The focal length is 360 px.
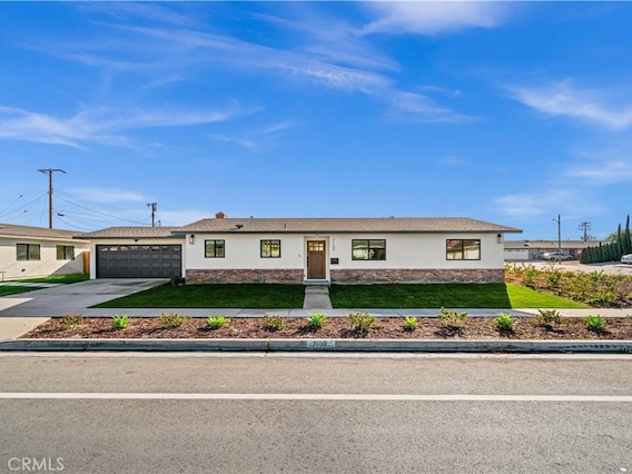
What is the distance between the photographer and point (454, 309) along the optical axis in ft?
36.5

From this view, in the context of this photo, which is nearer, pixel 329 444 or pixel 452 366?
pixel 329 444

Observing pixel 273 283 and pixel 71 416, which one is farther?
pixel 273 283

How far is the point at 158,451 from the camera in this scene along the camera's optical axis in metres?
3.38

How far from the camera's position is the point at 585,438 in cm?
367

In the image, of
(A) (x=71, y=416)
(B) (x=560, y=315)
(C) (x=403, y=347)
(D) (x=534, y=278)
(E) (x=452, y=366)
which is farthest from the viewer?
(D) (x=534, y=278)

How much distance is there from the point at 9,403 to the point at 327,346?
4919 mm

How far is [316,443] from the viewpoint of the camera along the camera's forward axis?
11.6 ft

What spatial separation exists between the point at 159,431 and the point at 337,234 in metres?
14.8

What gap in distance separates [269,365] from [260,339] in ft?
4.32

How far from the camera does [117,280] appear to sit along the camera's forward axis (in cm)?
2043

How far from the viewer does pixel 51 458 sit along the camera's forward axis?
327 centimetres

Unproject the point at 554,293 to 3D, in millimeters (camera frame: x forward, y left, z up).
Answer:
(14716, -9651, -2289)

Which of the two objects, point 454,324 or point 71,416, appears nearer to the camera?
point 71,416

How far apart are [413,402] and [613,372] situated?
148 inches

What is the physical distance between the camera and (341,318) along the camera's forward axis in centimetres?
950

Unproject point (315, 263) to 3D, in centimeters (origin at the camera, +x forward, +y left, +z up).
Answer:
(1870, 4, -138)

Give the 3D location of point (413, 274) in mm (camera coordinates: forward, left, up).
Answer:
(18219, -4893, -1895)

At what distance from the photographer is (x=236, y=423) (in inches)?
155

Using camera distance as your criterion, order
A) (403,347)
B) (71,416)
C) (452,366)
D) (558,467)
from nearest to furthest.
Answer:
(558,467), (71,416), (452,366), (403,347)

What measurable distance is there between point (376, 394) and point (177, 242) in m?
19.4

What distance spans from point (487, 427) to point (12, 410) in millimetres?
5484

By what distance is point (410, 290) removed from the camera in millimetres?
15566
